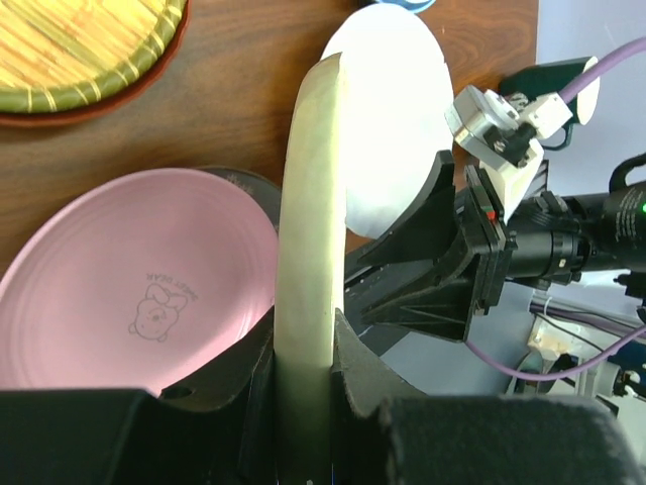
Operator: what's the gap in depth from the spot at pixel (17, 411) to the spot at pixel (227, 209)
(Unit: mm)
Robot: Approximately 253mm.
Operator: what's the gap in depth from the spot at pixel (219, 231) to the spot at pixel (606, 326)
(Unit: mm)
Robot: Approximately 444mm.
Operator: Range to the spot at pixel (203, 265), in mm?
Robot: Approximately 288mm.
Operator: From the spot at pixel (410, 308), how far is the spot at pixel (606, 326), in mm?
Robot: Approximately 652mm.
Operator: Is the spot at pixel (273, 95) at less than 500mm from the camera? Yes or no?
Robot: Yes.
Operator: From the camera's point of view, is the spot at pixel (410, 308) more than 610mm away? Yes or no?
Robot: No.
